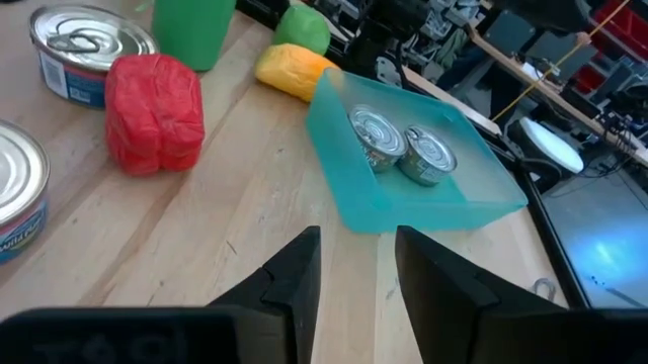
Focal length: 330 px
Which of the red pepper at (155, 114) and the teal tray at (354, 197) is at the greater distance from the camera? Reply in plain English.
Of the red pepper at (155, 114) and the teal tray at (354, 197), the more distant from the viewpoint is the teal tray.

How far does the red pepper at (155, 114) extend at its longest, in meters? No need to be exact. Reply in plain English.
The physical length of the red pepper at (155, 114) comes to roughly 0.09 m.

